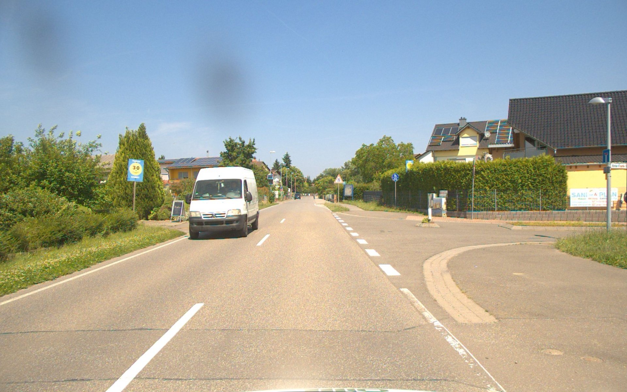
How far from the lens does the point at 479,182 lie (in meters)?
31.3

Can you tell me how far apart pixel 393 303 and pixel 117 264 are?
7.15 m

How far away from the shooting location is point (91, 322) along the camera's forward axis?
20.6 feet

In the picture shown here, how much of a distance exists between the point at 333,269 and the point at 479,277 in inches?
111

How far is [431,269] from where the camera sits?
10.6m

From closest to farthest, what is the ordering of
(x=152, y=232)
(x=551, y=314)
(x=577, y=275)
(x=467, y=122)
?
(x=551, y=314)
(x=577, y=275)
(x=152, y=232)
(x=467, y=122)

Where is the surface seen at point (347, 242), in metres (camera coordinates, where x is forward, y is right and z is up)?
(16.22, 0.89, -1.46)

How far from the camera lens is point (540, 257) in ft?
38.9

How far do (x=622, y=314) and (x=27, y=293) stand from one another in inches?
341

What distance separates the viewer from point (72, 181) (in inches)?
696

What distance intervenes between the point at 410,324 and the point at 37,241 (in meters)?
11.1

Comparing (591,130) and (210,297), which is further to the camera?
(591,130)

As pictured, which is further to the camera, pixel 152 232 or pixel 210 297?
pixel 152 232

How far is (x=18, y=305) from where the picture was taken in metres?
7.52

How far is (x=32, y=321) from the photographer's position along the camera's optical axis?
641 cm

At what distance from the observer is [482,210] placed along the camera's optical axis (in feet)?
103

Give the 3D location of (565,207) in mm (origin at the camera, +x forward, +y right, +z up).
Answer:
(30585, 14342, -799)

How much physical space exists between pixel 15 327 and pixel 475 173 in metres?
28.4

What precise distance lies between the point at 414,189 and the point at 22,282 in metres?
31.7

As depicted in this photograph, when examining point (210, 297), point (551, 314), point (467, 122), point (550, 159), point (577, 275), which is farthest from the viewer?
point (467, 122)

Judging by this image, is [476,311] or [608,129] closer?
[476,311]

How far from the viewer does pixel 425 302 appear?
7413 mm

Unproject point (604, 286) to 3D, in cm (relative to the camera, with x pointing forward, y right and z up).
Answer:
(829, 450, -141)
